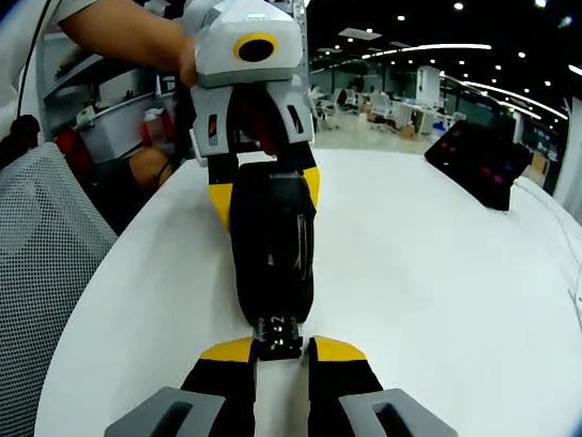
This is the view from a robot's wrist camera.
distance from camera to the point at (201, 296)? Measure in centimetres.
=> 15.2 cm.
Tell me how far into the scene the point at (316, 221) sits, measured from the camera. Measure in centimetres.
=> It's 23.4 cm away.
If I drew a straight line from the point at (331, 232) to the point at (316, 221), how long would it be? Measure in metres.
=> I get 0.024 m.
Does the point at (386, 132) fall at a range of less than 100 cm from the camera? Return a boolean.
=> false
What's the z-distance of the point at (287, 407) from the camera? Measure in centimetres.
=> Looks like 8.8 cm.
